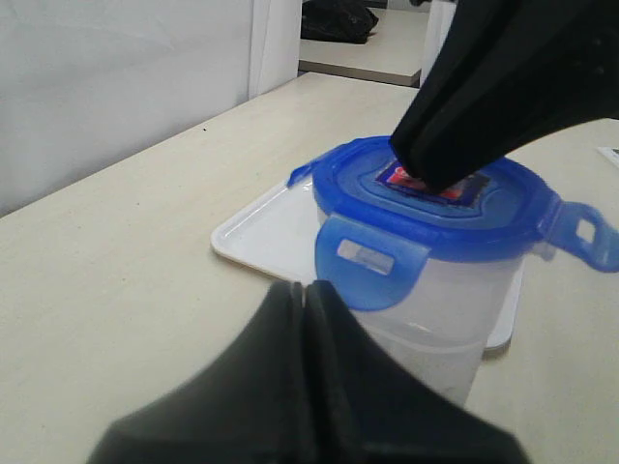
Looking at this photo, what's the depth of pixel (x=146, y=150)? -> ~62.6 cm
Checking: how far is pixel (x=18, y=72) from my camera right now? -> ~46.0 cm
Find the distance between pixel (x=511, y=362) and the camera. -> ~33.3 cm
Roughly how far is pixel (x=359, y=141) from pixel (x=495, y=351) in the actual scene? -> ~22.3 cm
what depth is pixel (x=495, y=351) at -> ~34.1 cm
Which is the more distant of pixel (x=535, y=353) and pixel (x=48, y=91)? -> pixel (x=48, y=91)
